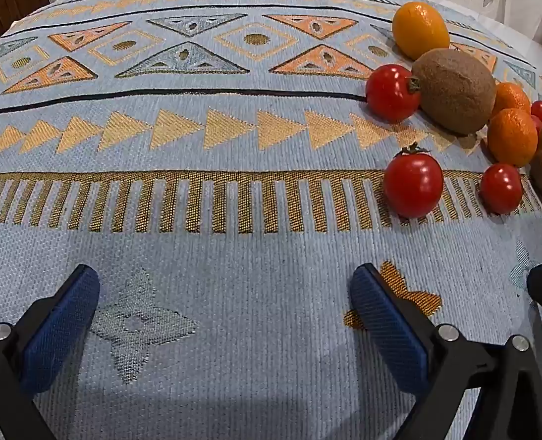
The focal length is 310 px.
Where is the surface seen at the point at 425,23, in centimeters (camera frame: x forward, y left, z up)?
(18.3, -13.1, 14.7)

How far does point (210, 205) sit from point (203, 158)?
0.085ft

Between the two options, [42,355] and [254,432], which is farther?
[254,432]

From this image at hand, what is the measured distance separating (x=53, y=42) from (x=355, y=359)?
307 millimetres

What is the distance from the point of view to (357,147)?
152 millimetres

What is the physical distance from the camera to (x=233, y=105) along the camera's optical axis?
0.517 ft

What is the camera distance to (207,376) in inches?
3.67

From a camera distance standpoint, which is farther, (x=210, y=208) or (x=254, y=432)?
(x=210, y=208)

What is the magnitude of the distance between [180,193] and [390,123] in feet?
0.415

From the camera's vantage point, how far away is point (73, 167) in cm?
12.5

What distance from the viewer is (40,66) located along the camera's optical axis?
16.4 centimetres

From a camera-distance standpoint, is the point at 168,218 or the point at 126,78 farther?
the point at 126,78

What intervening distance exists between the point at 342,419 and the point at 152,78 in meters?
0.200

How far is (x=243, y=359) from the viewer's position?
0.098 m

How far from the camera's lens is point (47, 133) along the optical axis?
133 mm

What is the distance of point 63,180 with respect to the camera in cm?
12.0

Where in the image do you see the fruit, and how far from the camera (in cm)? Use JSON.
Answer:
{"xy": [455, 89], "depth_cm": 14.9}

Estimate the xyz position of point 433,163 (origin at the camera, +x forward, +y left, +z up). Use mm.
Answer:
(120, -73, 22)
